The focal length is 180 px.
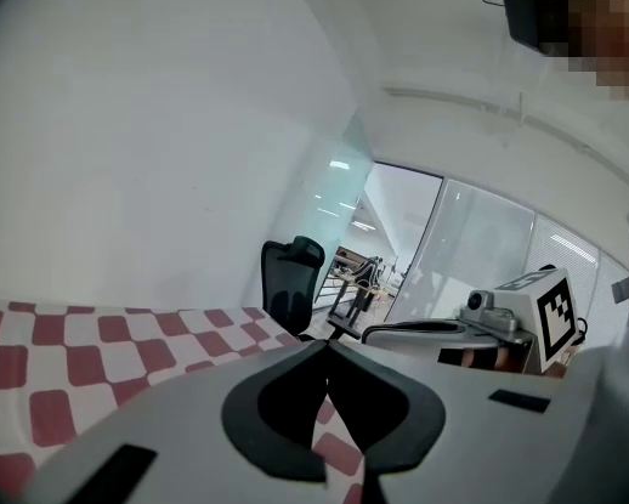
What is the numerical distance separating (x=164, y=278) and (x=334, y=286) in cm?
283.1

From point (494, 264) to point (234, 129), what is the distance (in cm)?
246.2

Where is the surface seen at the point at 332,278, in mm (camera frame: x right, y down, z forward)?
(316, 486, 3277)

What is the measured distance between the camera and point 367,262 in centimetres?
251.6

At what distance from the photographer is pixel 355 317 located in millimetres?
3170

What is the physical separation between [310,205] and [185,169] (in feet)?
3.325

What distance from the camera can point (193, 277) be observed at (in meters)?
0.976

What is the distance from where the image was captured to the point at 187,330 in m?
0.373

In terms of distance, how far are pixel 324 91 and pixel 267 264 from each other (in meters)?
1.304

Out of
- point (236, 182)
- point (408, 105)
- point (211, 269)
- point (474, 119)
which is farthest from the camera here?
point (408, 105)

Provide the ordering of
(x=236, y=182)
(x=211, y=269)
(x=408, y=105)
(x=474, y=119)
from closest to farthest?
(x=236, y=182)
(x=211, y=269)
(x=474, y=119)
(x=408, y=105)

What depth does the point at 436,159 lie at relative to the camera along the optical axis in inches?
66.90

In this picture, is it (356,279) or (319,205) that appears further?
(356,279)

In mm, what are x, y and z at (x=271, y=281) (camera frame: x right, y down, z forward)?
(-239, 161, 996)

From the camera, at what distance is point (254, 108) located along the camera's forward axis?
83.7cm

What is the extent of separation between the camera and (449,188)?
1.629m

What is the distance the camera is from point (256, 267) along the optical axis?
1373 millimetres

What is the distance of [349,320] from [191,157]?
3277 millimetres

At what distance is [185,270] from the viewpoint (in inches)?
36.17

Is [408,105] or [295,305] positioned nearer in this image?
[295,305]

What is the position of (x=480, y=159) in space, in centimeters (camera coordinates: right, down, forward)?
(181.9, -103.3, 145.2)

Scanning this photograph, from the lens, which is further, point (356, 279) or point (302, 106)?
point (356, 279)

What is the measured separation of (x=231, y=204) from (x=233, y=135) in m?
0.383
